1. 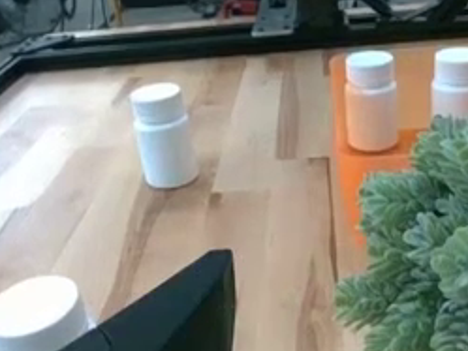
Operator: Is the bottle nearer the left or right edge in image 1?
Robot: right
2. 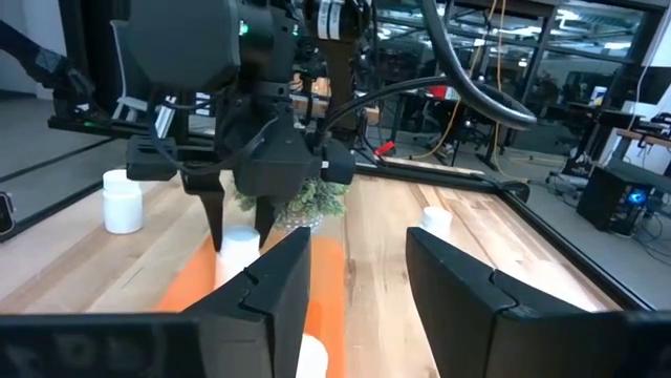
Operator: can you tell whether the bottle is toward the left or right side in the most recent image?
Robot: left
